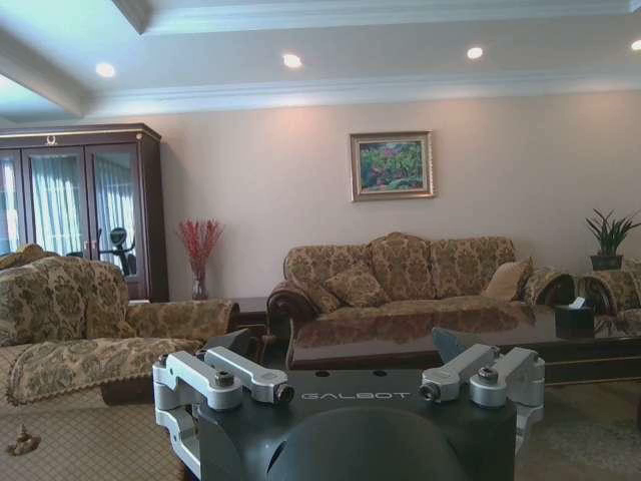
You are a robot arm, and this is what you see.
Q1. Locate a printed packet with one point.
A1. There isn't a printed packet in this view.

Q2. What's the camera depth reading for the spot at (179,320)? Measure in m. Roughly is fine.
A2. 2.3 m

